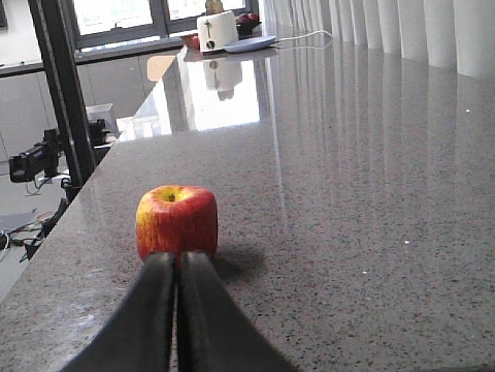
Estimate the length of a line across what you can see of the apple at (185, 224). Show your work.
Real size ≈ 6.2 cm
Edges: (136, 224), (217, 224)
Size in the image = 217 - 136 = 81 px
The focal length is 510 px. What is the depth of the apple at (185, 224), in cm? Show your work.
Distance = focal length * real size / size in the image = 510 * 6.2 / 81 = 39.0 cm
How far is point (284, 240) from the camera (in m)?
0.438
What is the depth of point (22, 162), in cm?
226.6
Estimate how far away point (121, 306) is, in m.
0.097
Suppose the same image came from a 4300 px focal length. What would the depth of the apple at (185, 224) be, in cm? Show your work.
Distance = focal length * real size / size in the image = 4300 * 6.2 / 81 = 329.1 cm
